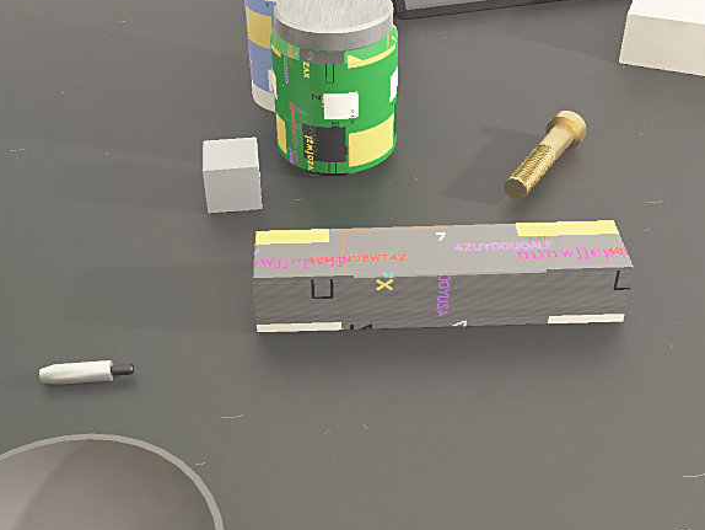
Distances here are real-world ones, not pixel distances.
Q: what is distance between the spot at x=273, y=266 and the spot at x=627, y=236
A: ~21.8cm
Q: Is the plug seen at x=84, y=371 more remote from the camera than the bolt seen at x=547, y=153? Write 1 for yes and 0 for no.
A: 0
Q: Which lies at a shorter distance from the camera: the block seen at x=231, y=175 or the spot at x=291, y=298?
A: the spot at x=291, y=298
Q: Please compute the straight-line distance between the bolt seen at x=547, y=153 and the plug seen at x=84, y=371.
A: ~31.5cm
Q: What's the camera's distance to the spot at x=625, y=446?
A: ~43.0cm
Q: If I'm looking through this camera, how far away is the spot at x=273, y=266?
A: ~47.6cm
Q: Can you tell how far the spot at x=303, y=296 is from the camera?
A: ~47.6cm
